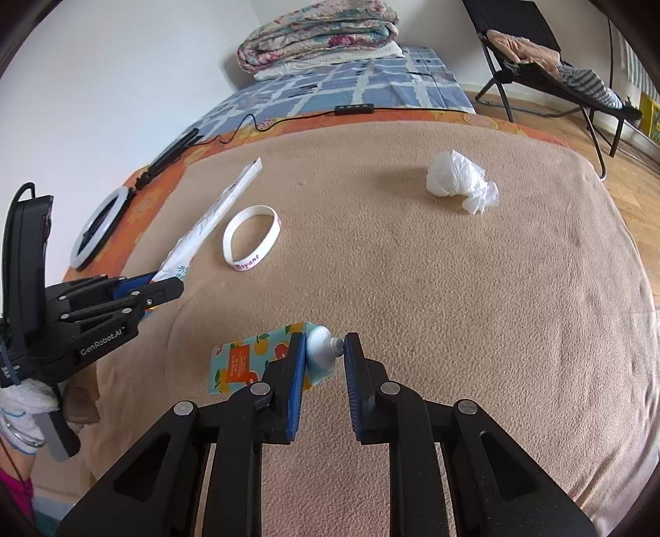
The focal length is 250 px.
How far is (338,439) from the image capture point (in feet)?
0.401

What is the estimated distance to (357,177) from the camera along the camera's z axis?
23.7 cm

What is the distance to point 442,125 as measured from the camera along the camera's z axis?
9.90 inches

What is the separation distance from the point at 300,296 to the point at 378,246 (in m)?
0.069

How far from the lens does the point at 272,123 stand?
0.410 m

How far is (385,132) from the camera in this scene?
266 mm

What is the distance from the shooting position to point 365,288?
6.73 inches

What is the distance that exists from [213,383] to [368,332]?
0.106 m

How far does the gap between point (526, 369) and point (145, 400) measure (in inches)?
11.42

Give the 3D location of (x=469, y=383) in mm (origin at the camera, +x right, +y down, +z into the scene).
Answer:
(83, 63, 120)

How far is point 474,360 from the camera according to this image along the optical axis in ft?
0.414

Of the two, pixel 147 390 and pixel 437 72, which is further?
pixel 437 72

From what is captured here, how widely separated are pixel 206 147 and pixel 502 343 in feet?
1.891

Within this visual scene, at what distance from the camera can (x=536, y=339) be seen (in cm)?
11.9

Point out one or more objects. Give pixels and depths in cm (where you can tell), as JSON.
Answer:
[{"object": "beige blanket", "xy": [412, 269], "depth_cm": 17.0}, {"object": "white wristband", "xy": [251, 237], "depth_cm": 22.7}, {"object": "folded quilt", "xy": [317, 32]}]

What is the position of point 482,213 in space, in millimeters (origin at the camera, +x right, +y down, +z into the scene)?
(132, -51, 180)

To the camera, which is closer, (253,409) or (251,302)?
(253,409)

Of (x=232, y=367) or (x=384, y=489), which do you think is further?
(x=232, y=367)
